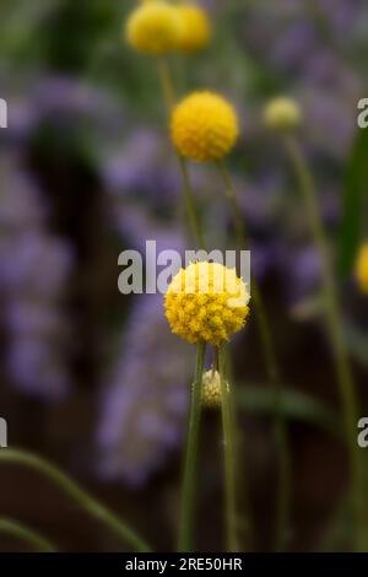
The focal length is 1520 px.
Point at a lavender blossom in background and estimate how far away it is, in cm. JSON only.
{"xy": [144, 395], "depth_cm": 71.0}
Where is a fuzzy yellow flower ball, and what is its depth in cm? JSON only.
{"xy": [206, 303], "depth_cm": 45.2}
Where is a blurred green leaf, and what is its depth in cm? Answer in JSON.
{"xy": [288, 406], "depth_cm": 72.2}
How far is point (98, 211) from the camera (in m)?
0.84
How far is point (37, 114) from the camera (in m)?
0.82
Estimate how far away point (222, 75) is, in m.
0.84
